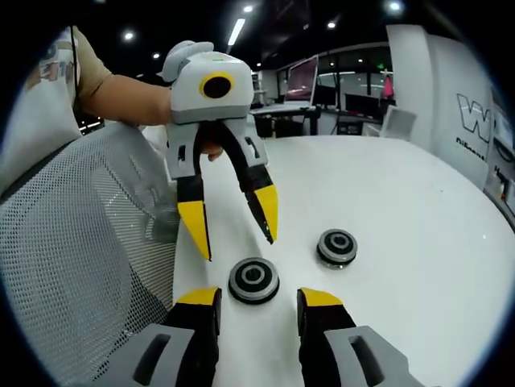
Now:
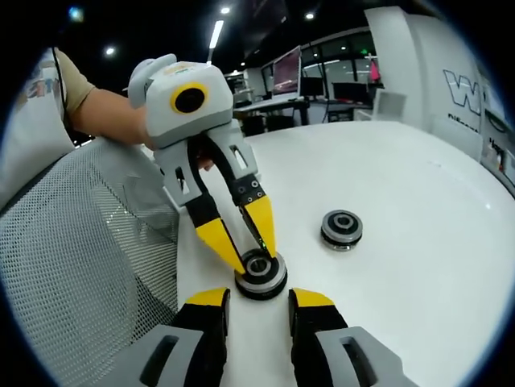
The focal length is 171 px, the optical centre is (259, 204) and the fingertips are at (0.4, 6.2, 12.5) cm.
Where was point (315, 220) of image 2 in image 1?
[312, 235]
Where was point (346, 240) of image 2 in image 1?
[340, 260]
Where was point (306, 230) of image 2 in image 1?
[303, 244]
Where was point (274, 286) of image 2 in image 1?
[267, 295]
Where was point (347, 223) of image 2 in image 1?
[343, 243]
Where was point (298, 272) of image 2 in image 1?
[292, 284]
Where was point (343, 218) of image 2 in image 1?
[339, 238]
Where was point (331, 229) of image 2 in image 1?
[327, 247]
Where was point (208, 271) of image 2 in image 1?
[204, 274]
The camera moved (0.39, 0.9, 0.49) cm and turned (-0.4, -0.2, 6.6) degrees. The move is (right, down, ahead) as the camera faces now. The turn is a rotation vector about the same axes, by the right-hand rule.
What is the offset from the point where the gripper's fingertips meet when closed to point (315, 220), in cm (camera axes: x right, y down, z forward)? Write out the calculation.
In image 1: (312, 235)
Lens distortion: small
With the camera's turn undone = (312, 235) rotated by (0.4, 0.2, -6.6) degrees = (316, 227)
Shift in y = 227 - 220 = 7 px, too small to triangulate
Depth by eye ~ 18.6 cm
Right of the camera ~ 6.3 cm
Down from the camera ~ 1.8 cm
From the fingertips = (right, down, depth) - fingertips = (6.3, 1.8, 18.6) - (0.4, 6.2, 12.5) = (5.9, -4.4, 6.1) cm
Is that point where the fingertips would close? no
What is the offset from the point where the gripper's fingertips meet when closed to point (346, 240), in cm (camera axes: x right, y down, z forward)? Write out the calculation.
In image 1: (340, 260)
Lens distortion: too large to triangulate
Depth by eye ~ 13.5 cm
Right of the camera ~ 7.7 cm
Down from the camera ~ 3.2 cm
From the fingertips = (right, down, depth) - fingertips = (7.7, 3.2, 13.5) - (0.4, 6.2, 12.5) = (7.3, -3.0, 1.0) cm
Is that point where the fingertips would close? no
